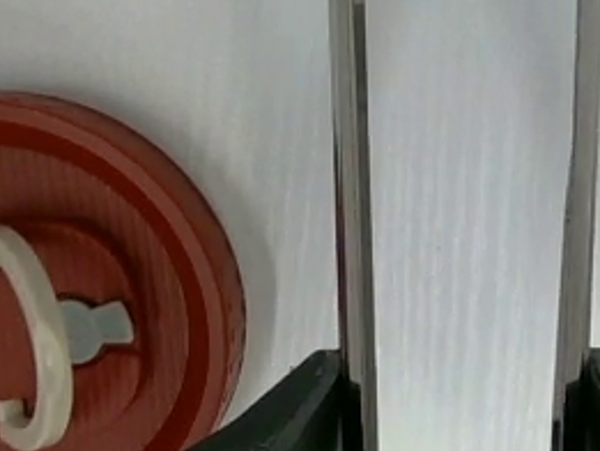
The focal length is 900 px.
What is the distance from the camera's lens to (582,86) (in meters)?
0.223

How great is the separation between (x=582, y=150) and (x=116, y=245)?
0.388 ft

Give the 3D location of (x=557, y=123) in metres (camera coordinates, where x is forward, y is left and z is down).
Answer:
(0.225, -0.066, -0.026)

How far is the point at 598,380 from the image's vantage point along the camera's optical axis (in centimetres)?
12.4

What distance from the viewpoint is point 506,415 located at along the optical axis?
0.238 meters

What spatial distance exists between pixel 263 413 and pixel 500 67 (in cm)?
13.8

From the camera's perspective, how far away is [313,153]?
23.3 cm

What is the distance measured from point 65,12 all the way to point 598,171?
13.9 cm

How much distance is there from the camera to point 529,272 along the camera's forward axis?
231 millimetres

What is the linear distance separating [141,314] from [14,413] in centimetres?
4.0

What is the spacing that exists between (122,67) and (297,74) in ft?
0.142

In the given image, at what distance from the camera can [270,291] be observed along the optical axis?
0.240 metres

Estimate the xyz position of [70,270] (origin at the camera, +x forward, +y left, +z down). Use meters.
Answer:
(0.224, 0.053, 0.011)

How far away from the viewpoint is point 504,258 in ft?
0.760

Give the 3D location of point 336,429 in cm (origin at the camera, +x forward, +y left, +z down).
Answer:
(13.3, -0.6, 3.0)

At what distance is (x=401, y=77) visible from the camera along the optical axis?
0.227m

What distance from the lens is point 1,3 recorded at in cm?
23.5

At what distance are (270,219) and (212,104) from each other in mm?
32
